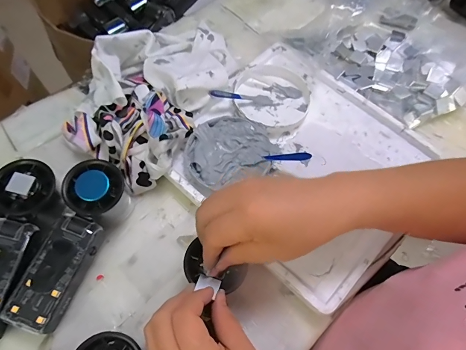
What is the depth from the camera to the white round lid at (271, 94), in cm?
42.0
